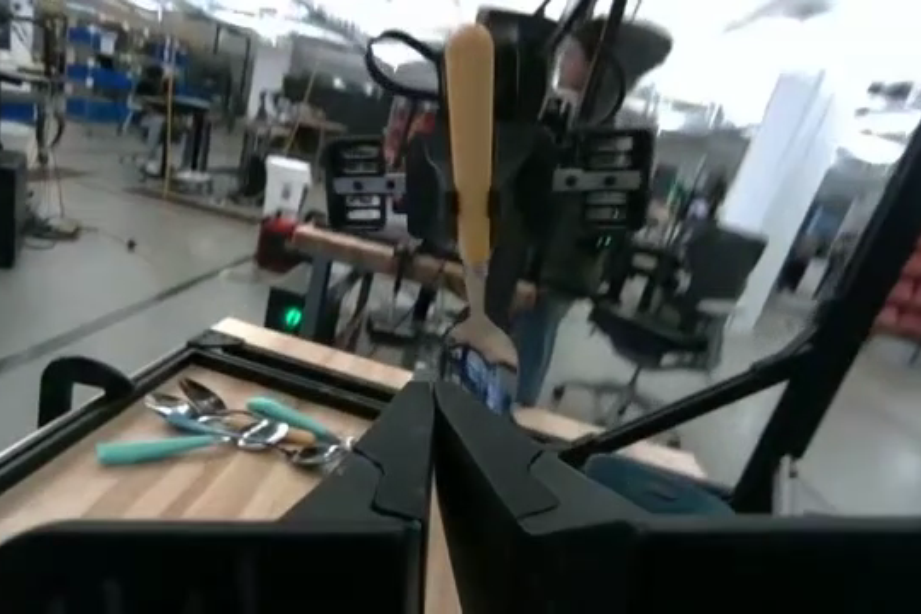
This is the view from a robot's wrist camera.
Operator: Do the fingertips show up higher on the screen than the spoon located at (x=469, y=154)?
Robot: no
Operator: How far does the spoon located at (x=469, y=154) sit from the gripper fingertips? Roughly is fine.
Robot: 0.15 m
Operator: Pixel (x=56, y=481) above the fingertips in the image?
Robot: no
